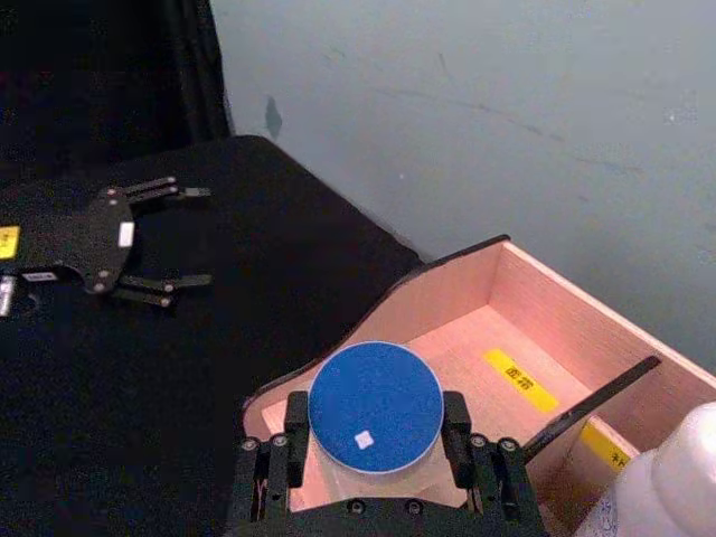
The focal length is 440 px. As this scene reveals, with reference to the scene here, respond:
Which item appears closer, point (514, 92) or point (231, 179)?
point (514, 92)

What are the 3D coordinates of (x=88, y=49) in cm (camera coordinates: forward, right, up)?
(71.9, -43.9, 36.1)

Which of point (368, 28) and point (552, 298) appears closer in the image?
point (552, 298)

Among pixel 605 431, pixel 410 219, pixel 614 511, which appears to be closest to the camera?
pixel 614 511

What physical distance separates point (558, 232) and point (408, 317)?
15.1cm

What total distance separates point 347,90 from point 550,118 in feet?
0.893

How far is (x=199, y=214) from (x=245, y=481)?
51.2cm

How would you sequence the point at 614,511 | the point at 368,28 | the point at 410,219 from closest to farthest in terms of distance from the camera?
the point at 614,511
the point at 368,28
the point at 410,219

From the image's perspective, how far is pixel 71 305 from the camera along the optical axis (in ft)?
1.453

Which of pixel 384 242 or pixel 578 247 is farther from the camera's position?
pixel 384 242

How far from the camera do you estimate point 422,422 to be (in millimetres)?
148

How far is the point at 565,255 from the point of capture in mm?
342

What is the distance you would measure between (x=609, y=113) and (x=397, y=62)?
8.47 inches

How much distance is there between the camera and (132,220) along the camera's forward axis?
306 millimetres

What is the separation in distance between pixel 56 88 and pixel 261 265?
1.749 feet

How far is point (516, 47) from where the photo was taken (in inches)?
12.24

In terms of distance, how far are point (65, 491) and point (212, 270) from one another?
0.805 ft

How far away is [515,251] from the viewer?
276 millimetres

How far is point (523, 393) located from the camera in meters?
0.255

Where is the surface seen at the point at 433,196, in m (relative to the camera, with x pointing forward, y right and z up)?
(0.452, 0.080, 0.074)

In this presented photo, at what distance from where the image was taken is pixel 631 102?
261 mm

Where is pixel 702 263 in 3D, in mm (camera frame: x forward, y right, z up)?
(261, 207, 3)

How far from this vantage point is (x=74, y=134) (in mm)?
761
